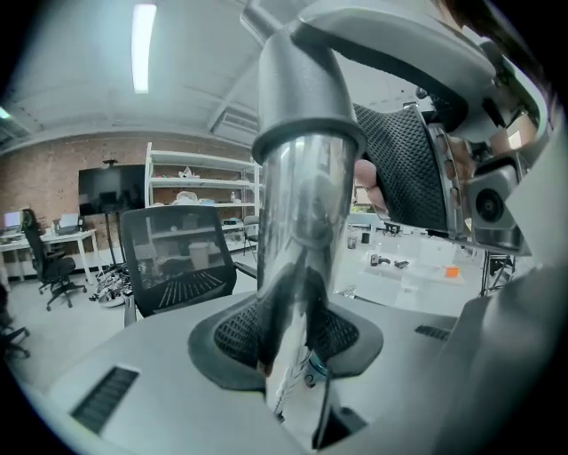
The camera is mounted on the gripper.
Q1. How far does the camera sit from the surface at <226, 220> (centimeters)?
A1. It's 271.6 centimeters away.

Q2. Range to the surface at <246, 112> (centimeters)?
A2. 223.7 centimeters or so.

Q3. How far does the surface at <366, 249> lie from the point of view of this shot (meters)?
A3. Estimated at 3.115 meters.

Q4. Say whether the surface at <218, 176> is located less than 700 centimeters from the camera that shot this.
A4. yes

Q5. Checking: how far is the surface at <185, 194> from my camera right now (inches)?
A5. Maybe 80.7 inches.

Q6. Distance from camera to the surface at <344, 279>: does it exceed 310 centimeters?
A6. no

